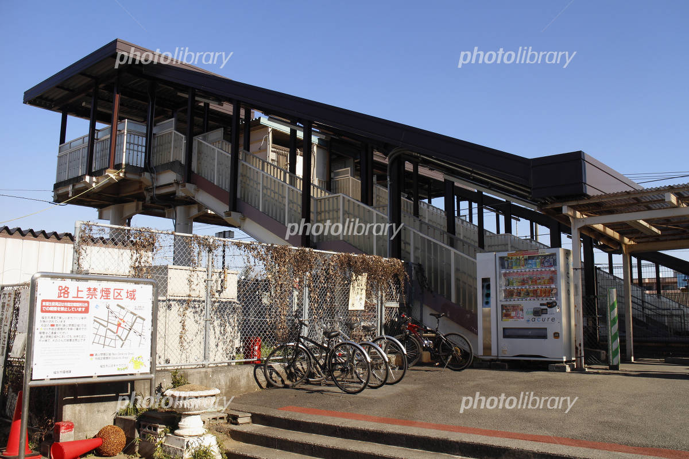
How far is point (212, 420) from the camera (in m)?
6.76
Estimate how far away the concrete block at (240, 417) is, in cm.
687.9
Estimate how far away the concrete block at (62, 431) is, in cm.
618.4
